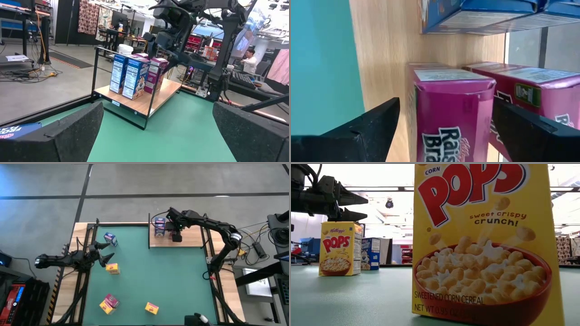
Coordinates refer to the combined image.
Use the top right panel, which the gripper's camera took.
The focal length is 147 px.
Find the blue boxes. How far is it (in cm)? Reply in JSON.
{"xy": [489, 16], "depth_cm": 8.2}
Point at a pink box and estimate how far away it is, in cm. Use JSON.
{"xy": [452, 112], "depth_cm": 7.4}
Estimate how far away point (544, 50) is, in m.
1.339
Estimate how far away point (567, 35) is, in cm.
137.6
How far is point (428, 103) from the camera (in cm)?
7.2
